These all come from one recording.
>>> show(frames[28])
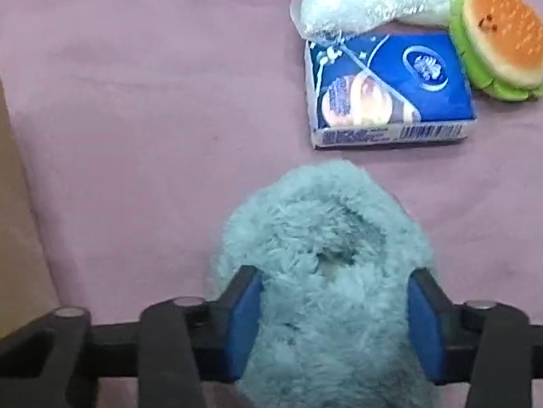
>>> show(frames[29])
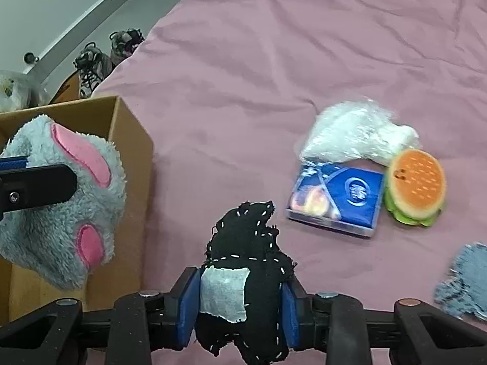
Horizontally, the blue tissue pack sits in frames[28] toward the right.
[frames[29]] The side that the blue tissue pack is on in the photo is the right.
